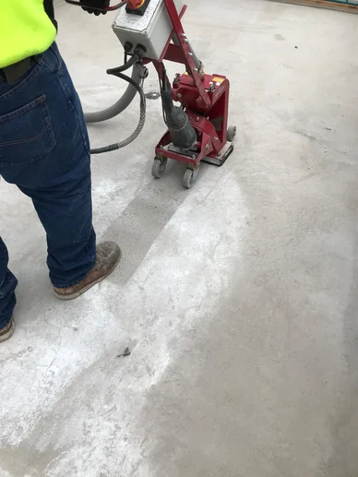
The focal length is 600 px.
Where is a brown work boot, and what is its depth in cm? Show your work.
Location: (95, 273)
Edge pixels: (60, 299), (118, 247)
Span in pixels = √((118 - 60)² + (299 - 247)²) = 78 px
Physical span ≈ 26.9 cm
Distance from the camera = focal length · physical span / span in pixels = 600 · 26.9 / 78 = 206.9 cm
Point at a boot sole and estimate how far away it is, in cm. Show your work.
Location: (89, 285)
Edge pixels: (59, 299), (121, 257)
Span in pixels = √((121 - 59)² + (299 - 257)²) = 75 px
Physical span ≈ 25.1 cm
Distance from the camera = focal length · physical span / span in pixels = 600 · 25.1 / 75 = 200.8 cm
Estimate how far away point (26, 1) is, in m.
1.38
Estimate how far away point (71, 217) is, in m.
1.79
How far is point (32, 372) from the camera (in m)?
1.87
